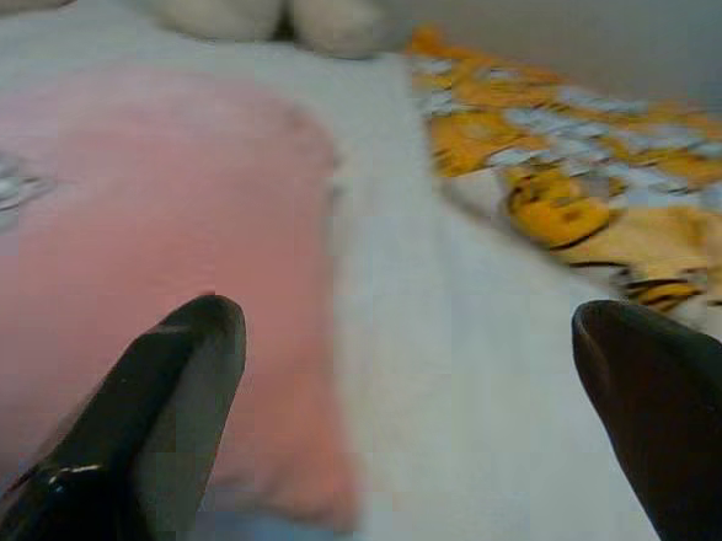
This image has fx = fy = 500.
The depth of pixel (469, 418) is 311 millimetres.
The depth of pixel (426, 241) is 483 millimetres.
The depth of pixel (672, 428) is 72 millimetres.
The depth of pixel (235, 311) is 103 millimetres.
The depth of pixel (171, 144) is 267 millimetres.
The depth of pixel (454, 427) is 304 millimetres.
